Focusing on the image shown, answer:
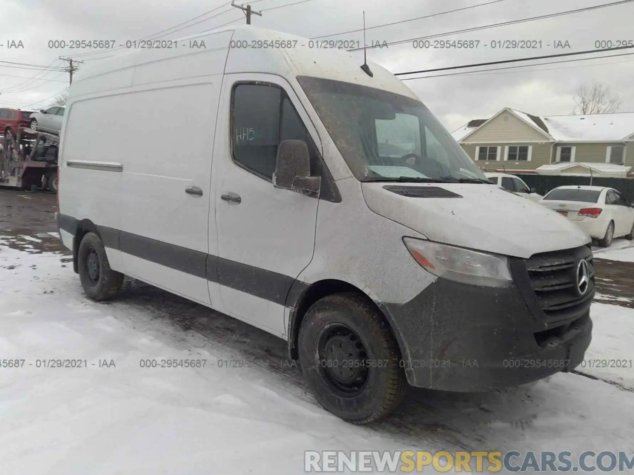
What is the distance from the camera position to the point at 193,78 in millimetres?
4336

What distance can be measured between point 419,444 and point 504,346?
0.90 meters

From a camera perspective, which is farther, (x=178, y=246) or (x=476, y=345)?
(x=178, y=246)

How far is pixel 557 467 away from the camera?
2.98 metres

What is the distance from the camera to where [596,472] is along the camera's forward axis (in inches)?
115

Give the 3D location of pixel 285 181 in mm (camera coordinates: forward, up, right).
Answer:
(3306, 376, -208)

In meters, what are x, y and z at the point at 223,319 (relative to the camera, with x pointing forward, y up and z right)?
(5.39, -0.89, -1.02)

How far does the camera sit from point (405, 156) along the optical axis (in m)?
3.66

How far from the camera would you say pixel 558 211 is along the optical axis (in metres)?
12.3

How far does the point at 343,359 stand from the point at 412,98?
2.43m

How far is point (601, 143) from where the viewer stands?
35.1 m

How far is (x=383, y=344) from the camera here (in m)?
3.04

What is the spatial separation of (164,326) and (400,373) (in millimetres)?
2916

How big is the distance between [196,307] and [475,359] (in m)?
3.76

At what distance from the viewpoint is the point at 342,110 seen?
356cm

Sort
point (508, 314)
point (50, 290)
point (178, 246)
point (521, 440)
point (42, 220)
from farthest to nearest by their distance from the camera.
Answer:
point (42, 220) → point (50, 290) → point (178, 246) → point (521, 440) → point (508, 314)

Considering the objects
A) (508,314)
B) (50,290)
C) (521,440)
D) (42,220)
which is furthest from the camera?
(42,220)

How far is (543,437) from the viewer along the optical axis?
327 cm

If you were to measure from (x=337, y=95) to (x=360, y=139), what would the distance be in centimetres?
44

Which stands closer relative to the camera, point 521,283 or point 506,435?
point 521,283

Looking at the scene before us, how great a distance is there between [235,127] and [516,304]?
2439 millimetres

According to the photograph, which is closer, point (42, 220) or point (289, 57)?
point (289, 57)

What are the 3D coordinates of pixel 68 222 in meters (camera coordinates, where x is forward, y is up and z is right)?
(6.21, 0.19, -3.11)
